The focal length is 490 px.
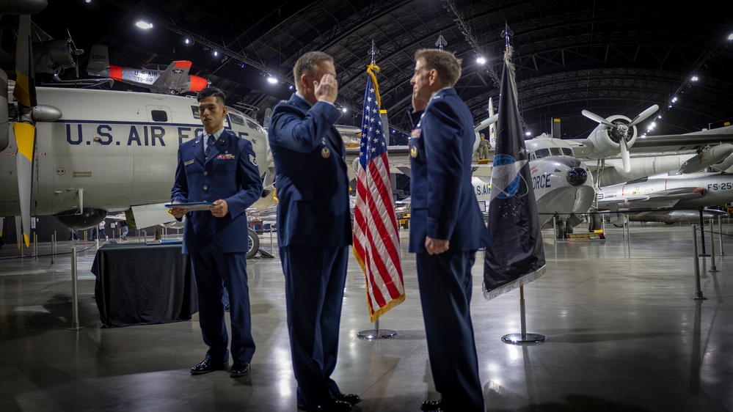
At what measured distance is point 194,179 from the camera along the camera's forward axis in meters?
3.61

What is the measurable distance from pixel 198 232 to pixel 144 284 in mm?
2104

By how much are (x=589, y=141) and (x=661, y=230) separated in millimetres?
8935

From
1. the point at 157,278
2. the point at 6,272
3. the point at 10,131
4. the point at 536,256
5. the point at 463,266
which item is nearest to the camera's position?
the point at 463,266

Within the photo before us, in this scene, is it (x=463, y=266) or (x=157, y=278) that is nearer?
(x=463, y=266)

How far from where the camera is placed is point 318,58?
8.98ft

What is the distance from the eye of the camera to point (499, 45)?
30.1 meters

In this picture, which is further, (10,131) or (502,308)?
(10,131)

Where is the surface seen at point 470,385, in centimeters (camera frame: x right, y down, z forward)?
(51, 87, 239)

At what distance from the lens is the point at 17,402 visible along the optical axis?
2840mm

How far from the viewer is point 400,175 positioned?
54.9m

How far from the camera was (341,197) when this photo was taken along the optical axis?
2768mm

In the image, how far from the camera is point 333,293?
2811mm

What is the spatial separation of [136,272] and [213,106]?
2382mm

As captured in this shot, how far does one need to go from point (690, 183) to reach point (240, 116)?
73.7 ft

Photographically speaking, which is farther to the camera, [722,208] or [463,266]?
[722,208]

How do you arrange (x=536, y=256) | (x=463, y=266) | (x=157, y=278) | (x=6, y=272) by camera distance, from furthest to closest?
(x=6, y=272)
(x=157, y=278)
(x=536, y=256)
(x=463, y=266)

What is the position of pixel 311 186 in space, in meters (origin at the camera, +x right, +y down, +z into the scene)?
(-0.30, -0.11, 2.69)

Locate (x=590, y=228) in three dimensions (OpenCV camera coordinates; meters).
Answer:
(8.47, 0.85, 18.67)

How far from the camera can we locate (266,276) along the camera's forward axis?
9125mm

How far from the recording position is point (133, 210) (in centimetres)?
840

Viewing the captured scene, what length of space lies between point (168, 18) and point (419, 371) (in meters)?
19.5

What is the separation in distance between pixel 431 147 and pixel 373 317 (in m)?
1.68
